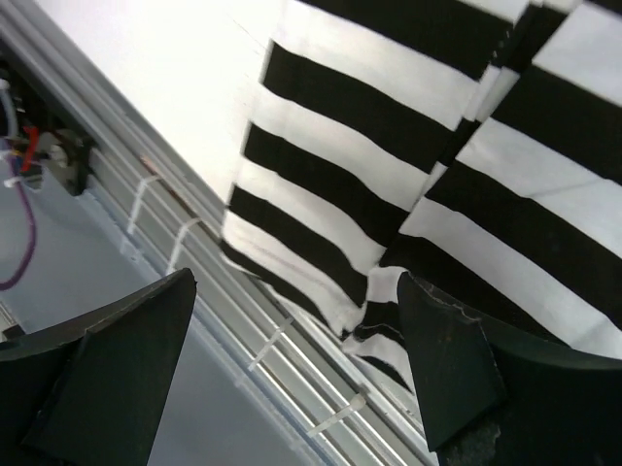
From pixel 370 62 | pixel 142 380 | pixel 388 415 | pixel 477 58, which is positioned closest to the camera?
pixel 142 380

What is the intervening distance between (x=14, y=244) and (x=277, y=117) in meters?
0.49

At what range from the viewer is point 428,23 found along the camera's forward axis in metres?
0.14

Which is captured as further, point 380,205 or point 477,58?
point 380,205

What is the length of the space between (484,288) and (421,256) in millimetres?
30

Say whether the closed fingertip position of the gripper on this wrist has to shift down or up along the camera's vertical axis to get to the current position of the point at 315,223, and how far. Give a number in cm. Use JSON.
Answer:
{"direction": "up", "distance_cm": 2.4}

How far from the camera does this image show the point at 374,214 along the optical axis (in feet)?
0.57

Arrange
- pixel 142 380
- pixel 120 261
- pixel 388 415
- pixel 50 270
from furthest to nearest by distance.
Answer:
1. pixel 50 270
2. pixel 120 261
3. pixel 388 415
4. pixel 142 380

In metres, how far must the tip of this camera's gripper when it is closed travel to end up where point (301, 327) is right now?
0.11

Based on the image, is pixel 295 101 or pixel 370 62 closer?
pixel 370 62

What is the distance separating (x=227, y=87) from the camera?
0.20 m

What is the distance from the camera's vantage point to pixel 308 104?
0.575ft

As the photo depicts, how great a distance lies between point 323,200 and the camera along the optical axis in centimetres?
19.3

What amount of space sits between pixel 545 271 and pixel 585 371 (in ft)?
0.36

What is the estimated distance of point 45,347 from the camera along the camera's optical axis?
7.4cm

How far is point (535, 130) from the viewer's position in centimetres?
13.1

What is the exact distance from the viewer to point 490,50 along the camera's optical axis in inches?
5.11

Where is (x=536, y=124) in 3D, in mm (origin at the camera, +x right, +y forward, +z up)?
(78, 130, 40)

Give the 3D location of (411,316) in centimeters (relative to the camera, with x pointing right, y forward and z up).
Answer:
(3.5, 13.2, -2.7)

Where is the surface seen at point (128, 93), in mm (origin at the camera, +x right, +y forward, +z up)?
(-121, 250, 96)

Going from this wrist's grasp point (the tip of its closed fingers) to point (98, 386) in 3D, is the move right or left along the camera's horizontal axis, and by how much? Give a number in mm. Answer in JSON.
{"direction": "left", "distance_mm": 41}

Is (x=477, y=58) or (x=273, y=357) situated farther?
(x=273, y=357)

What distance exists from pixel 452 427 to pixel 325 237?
0.12 metres

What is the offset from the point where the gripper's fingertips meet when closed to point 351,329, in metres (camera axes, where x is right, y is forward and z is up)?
(0.026, 0.040, -0.029)

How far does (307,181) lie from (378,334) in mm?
85

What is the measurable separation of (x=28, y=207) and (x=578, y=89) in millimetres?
498

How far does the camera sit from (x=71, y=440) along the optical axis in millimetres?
75
